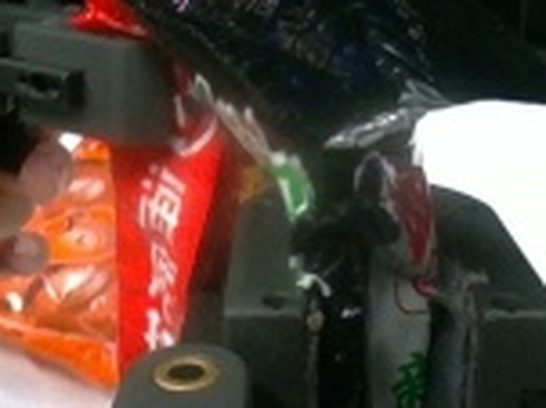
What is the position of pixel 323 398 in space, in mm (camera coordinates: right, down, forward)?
(5, 21, 82)

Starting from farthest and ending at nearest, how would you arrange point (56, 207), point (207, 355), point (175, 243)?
point (56, 207) → point (175, 243) → point (207, 355)

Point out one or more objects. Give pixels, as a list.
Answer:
- black film (367, 326)

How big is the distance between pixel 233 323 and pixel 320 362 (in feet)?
0.037

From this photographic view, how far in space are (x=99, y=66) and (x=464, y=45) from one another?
10.6 cm

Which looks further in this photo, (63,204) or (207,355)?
(63,204)

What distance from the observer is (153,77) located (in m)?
0.170

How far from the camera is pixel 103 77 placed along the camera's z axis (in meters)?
0.174

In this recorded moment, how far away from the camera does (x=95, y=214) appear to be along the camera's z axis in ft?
1.678

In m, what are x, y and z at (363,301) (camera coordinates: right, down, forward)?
(0.010, 0.010, 0.084)

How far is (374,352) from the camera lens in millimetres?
86

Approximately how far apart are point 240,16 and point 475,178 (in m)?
0.449

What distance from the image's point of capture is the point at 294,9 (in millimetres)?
93

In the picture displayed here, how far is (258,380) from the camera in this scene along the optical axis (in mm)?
78

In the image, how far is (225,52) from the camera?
0.298 ft

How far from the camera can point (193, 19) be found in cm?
9.6

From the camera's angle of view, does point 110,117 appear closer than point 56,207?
Yes

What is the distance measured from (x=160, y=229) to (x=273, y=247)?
8.5 centimetres
